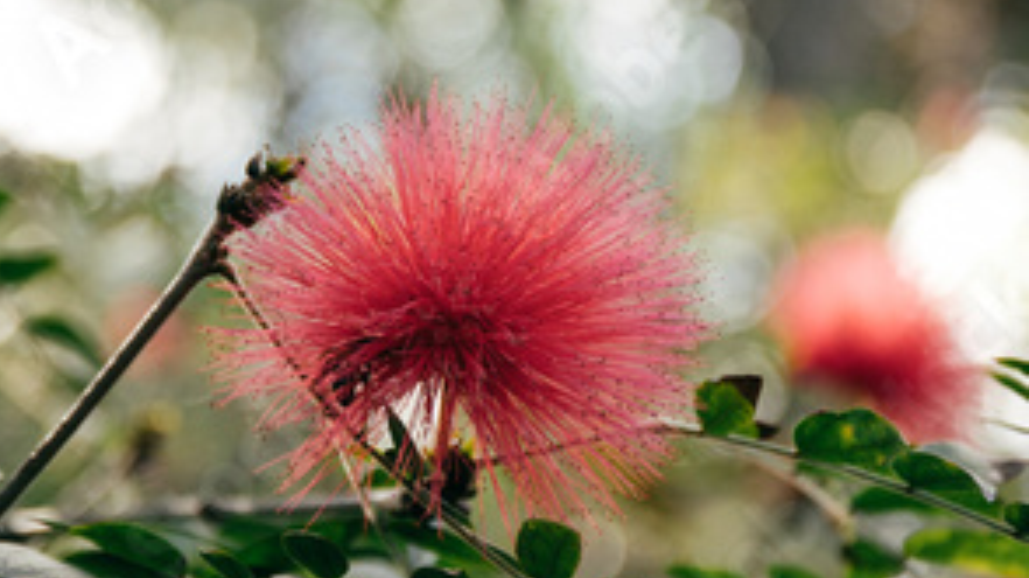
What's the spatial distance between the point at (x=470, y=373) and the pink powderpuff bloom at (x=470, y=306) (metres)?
0.010 meters.

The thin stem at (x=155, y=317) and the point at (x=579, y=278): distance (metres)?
0.071 meters.

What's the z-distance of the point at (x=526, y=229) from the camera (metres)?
0.370 meters.

